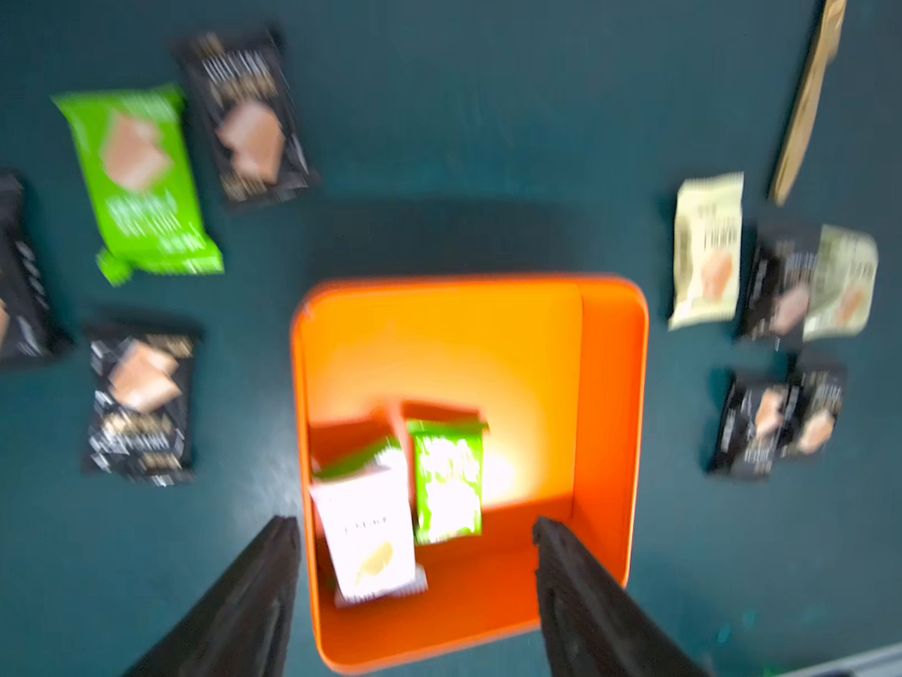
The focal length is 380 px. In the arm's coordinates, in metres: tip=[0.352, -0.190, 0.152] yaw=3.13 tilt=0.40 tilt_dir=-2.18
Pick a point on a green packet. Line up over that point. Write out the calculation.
Green packet: at (127, 125)
Where the gripper would land: (366, 386)
Error right in the image: about -0.109 m
Error up in the image: about 0.128 m
Image right, in the arm's axes = (cos(yaw), sin(yaw)) = (cos(3.13), sin(3.13)) = (-1.000, 0.012)
Image up, in the arm's axes = (-sin(yaw), cos(yaw)) = (-0.012, -1.000)
Move = error right * image right + error up * image up = -0.109 * (-1.000, 0.012) + 0.128 * (-0.012, -1.000) = (0.107, -0.129) m
Target = tip + move = (0.352, -0.190) + (0.107, -0.129) = (0.459, -0.319) m
Distance to move = sqrt(0.107^2 + (-0.129)^2) = 0.168 m
Lined up to begin with (within 0.02 m)? 0.168 >= 0.02, so no
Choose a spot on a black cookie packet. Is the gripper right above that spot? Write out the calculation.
Black cookie packet: at (142, 360)
Where the gripper would land: (366, 386)
Error right in the image: about -0.112 m
Error up in the image: about 0.024 m
Image right, in the arm's axes = (cos(yaw), sin(yaw)) = (cos(3.13), sin(3.13)) = (-1.000, 0.012)
Image up, in the arm's axes = (-sin(yaw), cos(yaw)) = (-0.012, -1.000)
Move = error right * image right + error up * image up = -0.112 * (-1.000, 0.012) + 0.024 * (-0.012, -1.000) = (0.112, -0.025) m
Target = tip + move = (0.352, -0.190) + (0.112, -0.025) = (0.464, -0.215) m
Distance to move = sqrt(0.112^2 + (-0.025)^2) = 0.115 m
Lined up (within 0.02 m)? 0.115 >= 0.02, so no
